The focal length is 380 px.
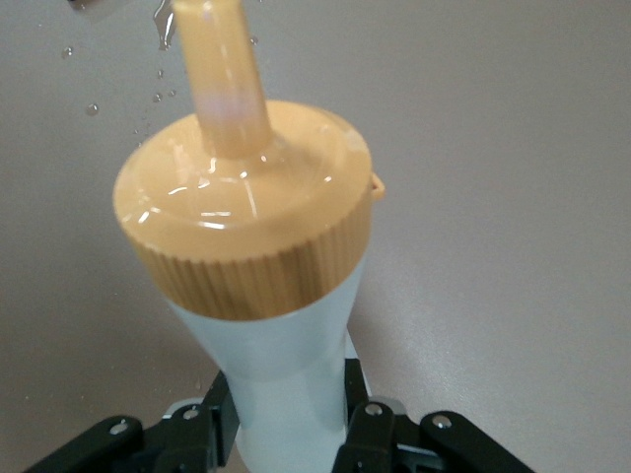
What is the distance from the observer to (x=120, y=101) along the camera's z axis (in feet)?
0.999

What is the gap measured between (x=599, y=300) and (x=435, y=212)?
0.114m

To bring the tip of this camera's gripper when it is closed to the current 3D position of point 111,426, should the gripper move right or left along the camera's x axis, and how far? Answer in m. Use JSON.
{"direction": "left", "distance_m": 0.047}

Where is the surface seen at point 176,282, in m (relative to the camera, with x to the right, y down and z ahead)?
(-0.025, 0.008, 0.068)

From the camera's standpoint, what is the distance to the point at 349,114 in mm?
281

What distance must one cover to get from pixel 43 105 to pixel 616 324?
1.467 feet

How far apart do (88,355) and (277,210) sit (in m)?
0.262

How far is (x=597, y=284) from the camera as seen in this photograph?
0.238 metres

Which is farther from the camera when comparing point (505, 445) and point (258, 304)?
point (505, 445)

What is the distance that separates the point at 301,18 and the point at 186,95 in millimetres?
110

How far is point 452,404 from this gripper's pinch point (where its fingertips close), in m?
0.123

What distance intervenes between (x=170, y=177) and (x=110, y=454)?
7.8cm

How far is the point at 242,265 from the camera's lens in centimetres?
6.4

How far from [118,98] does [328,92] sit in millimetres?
170

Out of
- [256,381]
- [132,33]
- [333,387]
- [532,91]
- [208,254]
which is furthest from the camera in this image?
[132,33]

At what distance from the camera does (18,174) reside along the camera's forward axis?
0.984ft

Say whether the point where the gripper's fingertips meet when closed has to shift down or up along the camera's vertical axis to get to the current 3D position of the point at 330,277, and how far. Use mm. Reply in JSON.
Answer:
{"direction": "up", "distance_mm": 52}

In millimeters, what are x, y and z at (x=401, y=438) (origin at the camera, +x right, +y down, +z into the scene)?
(24, 57, 108)

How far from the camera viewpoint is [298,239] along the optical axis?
0.066m

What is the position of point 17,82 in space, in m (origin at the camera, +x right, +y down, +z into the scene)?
(-0.254, -0.132, 0.319)

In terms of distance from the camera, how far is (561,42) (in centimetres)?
27.5

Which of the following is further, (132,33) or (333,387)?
(132,33)

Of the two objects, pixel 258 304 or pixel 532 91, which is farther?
pixel 532 91

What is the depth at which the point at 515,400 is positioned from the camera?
22.9 cm

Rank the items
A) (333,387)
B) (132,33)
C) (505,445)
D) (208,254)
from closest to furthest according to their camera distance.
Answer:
(208,254) → (333,387) → (505,445) → (132,33)

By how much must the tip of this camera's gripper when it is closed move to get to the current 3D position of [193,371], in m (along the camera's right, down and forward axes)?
(-0.072, 0.029, 0.089)

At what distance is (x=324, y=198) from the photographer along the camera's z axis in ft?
0.228
